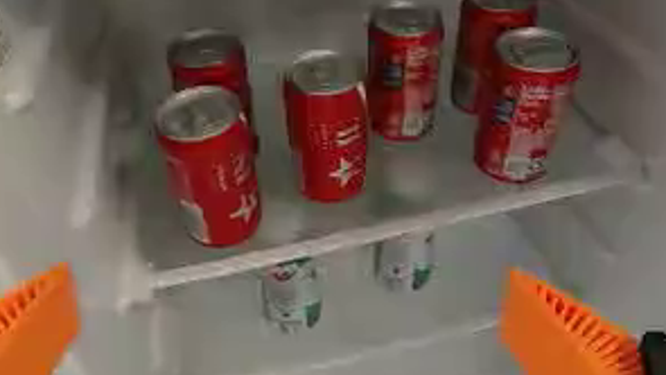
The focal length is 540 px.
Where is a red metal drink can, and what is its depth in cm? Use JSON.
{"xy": [202, 129], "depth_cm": 32.7}
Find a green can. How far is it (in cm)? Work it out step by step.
Pixel: (402, 258)
Endpoints: (375, 263), (432, 263)
Size in pixels = 432 - 375 = 57 px
Real size: about 5.5 cm
Depth = focal length * real size / size in pixels = 540 * 5.5 / 57 = 52.1 cm
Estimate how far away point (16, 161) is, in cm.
24.6
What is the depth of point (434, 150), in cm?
44.6
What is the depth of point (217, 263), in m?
0.38
